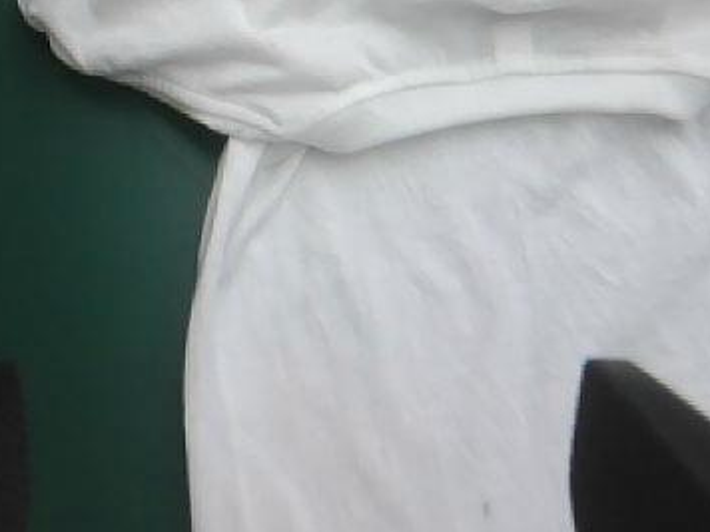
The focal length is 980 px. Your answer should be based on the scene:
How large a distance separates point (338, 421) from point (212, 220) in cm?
9.1

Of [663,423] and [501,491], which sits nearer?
[663,423]

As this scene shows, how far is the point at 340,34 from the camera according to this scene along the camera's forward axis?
0.374 m

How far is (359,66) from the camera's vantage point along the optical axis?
1.240 ft

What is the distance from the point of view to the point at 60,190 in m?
0.389

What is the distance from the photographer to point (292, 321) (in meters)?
0.386

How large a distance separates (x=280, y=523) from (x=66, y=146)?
0.169m

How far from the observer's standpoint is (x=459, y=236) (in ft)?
1.296

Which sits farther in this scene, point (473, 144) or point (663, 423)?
point (473, 144)

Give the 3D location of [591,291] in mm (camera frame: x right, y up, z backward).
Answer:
(92, -10, -395)

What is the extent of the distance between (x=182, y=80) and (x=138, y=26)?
2.6cm

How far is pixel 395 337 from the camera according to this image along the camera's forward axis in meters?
0.388

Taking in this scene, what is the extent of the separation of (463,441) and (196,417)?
10.1cm

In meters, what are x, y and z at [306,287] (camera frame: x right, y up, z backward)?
(-0.019, -0.009, -0.389)

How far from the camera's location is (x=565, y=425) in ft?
1.273

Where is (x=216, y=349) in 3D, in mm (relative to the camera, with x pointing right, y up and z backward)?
(-53, -32, -377)

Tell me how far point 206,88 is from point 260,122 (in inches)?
0.98

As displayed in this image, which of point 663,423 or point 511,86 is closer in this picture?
point 663,423

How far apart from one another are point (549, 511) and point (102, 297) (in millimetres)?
187

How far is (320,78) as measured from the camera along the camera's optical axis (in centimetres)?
37.5

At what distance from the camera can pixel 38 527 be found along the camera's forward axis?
14.62 inches
